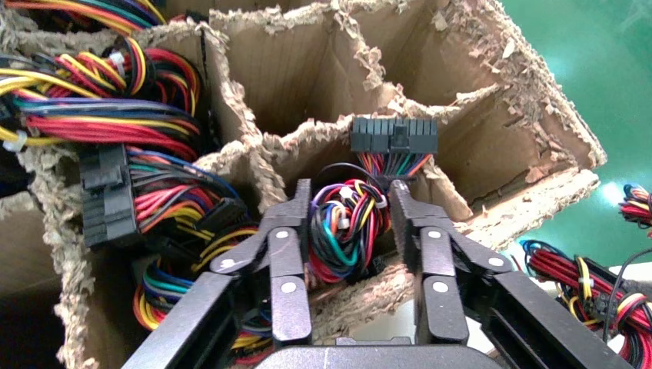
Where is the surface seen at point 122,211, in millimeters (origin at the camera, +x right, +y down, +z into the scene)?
(-86, 10, 139)

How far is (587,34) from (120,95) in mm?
2179

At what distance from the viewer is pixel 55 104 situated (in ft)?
0.48

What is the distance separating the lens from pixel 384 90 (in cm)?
21.5

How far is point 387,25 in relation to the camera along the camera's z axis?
0.840ft

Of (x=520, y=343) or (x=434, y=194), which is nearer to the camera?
(x=520, y=343)

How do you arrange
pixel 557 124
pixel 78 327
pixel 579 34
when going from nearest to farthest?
1. pixel 78 327
2. pixel 557 124
3. pixel 579 34

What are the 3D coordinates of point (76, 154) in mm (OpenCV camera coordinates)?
(-118, -16, 156)

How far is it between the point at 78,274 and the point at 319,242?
105 mm

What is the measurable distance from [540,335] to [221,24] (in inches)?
8.27

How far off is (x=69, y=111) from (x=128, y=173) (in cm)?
3.8

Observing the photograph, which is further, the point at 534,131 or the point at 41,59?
the point at 534,131

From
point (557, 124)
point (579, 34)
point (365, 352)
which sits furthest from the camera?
point (579, 34)

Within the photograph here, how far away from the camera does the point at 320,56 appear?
0.25 m

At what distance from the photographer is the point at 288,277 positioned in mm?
86

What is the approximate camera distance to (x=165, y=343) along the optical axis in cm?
6.7

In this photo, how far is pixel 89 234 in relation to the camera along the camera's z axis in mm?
137

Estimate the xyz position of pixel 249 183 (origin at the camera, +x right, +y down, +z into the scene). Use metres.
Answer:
(-0.043, -0.003, 0.183)

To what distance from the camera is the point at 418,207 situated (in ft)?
0.40

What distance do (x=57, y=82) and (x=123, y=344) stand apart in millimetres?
128

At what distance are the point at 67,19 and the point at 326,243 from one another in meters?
0.18

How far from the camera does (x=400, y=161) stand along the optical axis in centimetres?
19.1
